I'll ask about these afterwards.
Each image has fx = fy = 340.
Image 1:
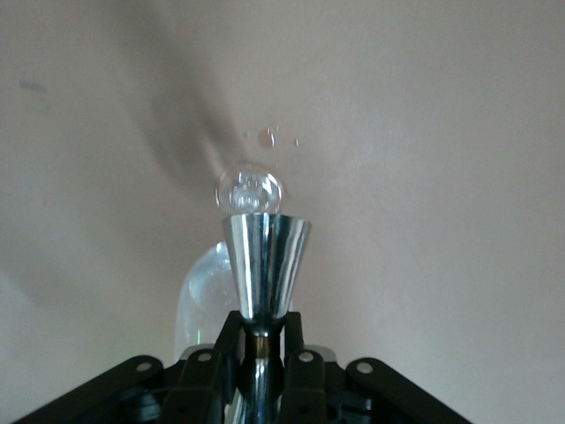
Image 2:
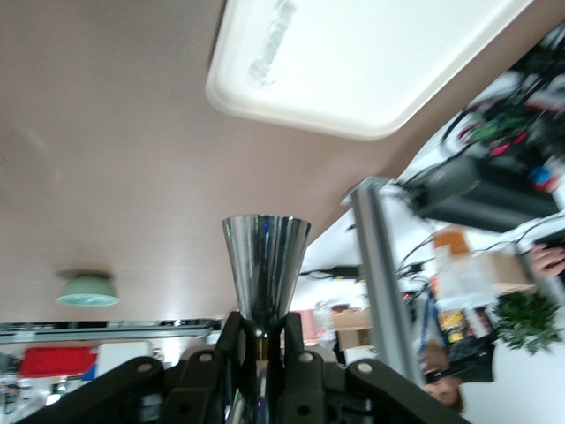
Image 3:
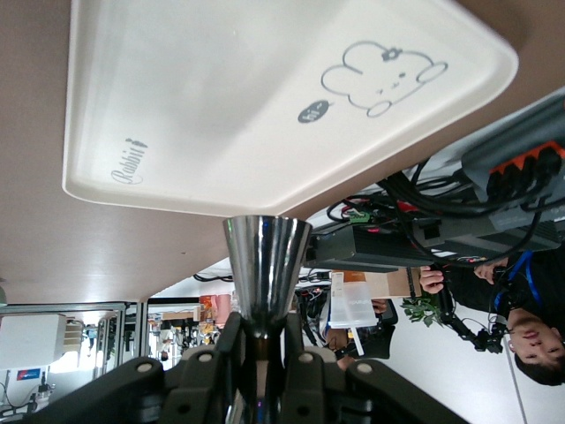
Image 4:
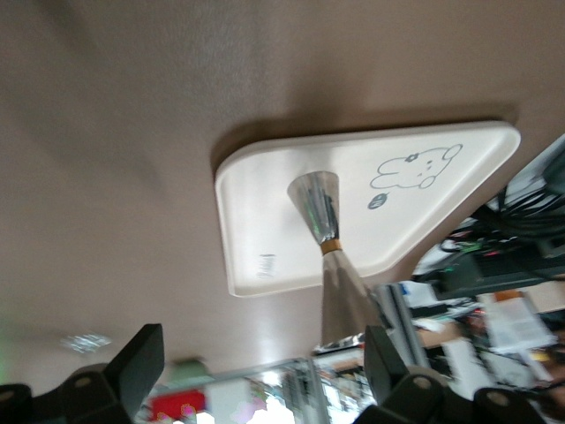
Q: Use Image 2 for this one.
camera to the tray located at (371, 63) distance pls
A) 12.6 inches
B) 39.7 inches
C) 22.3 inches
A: A) 12.6 inches
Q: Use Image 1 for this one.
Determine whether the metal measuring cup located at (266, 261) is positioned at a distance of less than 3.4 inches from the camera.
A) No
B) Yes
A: A) No
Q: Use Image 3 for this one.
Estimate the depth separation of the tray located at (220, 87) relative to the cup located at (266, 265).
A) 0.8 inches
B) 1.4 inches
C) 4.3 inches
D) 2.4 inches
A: D) 2.4 inches
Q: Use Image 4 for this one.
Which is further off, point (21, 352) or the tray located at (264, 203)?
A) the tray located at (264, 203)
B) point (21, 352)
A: B) point (21, 352)
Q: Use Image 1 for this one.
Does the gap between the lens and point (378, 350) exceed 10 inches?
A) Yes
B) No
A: A) Yes
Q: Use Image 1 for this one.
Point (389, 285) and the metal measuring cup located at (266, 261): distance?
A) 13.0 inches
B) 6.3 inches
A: A) 13.0 inches
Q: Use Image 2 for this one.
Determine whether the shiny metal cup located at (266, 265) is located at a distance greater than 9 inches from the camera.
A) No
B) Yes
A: A) No
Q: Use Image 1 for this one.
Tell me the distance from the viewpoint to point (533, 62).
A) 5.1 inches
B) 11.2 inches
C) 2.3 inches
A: B) 11.2 inches
